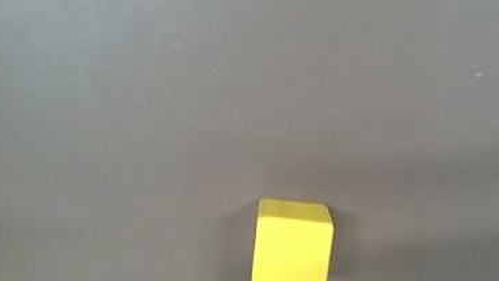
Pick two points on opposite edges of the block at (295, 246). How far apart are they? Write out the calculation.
Actual size ~ 5.1 cm
Edges: (253, 242), (332, 250)
Size in pixels = sqrt((332 - 253)**2 + (250 - 242)**2) = 79 px
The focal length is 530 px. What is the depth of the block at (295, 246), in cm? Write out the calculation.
Depth = focal length * actual size / size in pixels = 530 * 5.1 / 79 = 34.2 cm
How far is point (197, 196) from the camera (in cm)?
38.4
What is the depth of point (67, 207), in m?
0.38
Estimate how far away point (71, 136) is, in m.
0.37
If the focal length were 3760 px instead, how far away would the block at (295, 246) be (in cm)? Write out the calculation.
Depth = focal length * actual size / size in pixels = 3760 * 5.1 / 79 = 242.7 cm
